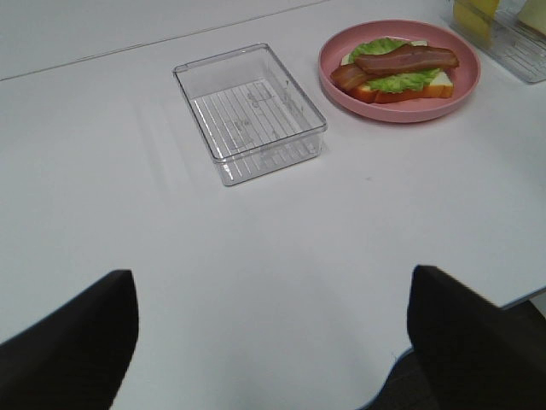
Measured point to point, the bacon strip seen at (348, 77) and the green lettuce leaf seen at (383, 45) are 9.2 cm apart.
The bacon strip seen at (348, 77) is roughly 3.7 cm across.
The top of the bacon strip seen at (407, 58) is 4.4 cm above the table.
